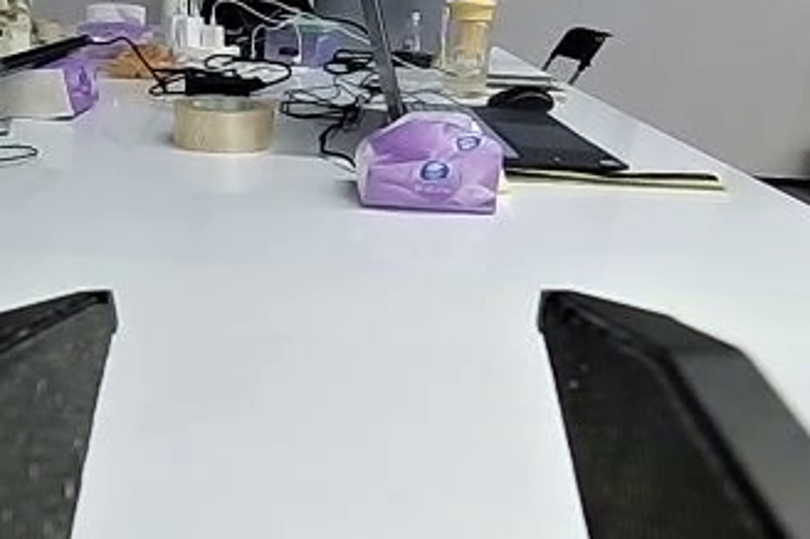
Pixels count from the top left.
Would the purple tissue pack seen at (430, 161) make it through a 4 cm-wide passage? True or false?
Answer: false
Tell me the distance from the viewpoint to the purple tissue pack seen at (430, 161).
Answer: 63.0 cm
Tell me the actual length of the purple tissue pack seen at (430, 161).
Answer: 12.4 cm
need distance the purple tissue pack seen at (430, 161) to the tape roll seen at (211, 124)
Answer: 27.6 cm
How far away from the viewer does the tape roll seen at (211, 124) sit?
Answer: 79.2 cm
